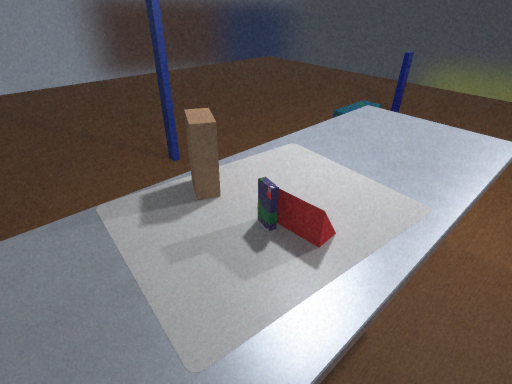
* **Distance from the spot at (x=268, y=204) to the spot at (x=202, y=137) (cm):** 18.7 centimetres
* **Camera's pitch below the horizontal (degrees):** 32 deg
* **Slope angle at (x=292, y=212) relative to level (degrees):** 90 deg
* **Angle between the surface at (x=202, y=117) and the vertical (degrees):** 90 deg
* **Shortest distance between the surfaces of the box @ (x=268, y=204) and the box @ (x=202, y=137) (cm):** 11.6 centimetres
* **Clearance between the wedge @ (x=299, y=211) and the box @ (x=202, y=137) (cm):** 13.1 centimetres
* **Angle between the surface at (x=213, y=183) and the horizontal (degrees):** 90 deg
